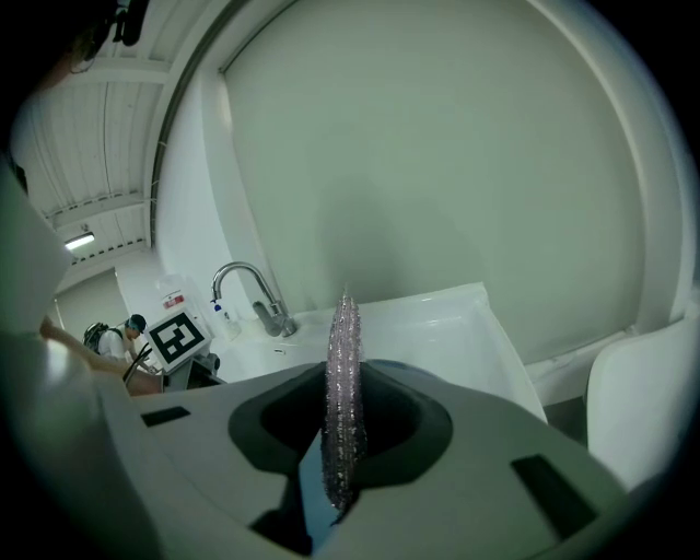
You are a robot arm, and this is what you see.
1. If I drew a straight line from the spot at pixel (288, 269) to the scrubber at (345, 406), how long would it be?
66.1cm.
2. I'd like the distance from the camera to the scrubber at (345, 406).
8.2cm.
3. Estimate the camera's range to the spot at pixel (354, 348).
9.9cm.
4. How much farther from the camera is the spot at pixel (311, 292) than the spot at pixel (438, 273)?
23.5cm.
5. distance from camera to the spot at pixel (434, 254)?
41.8cm.
6. Tell me how far it is between the spot at pixel (245, 341) and the spot at pixel (434, 254).
72.0cm.
7. Is the spot at pixel (377, 314) further back in the scene than the spot at pixel (288, 269)?
No.
